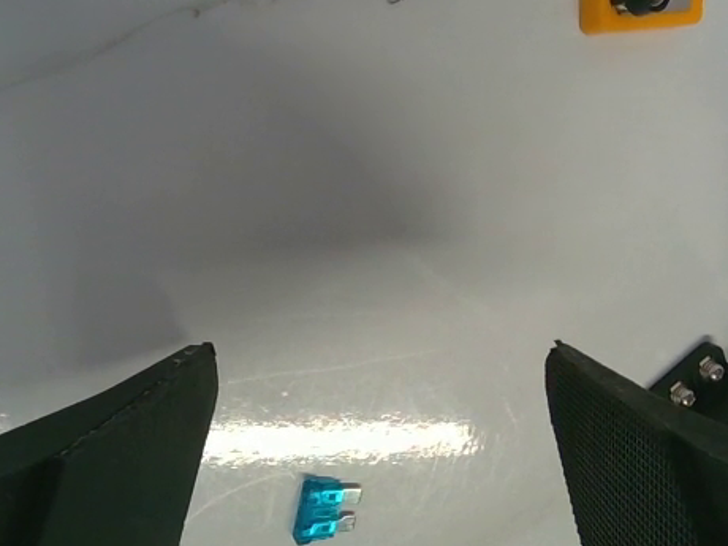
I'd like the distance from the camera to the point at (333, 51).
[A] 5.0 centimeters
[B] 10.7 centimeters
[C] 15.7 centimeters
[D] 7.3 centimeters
[C]
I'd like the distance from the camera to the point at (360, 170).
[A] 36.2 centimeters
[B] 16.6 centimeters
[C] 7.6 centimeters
[B]
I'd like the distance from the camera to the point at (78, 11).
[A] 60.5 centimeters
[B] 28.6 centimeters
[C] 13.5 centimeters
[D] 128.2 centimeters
[C]
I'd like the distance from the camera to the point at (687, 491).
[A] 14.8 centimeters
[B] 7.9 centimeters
[B]
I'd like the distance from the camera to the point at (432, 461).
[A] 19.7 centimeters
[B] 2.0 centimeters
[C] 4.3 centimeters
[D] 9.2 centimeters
[A]
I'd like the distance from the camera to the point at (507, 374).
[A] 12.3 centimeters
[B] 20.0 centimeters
[B]
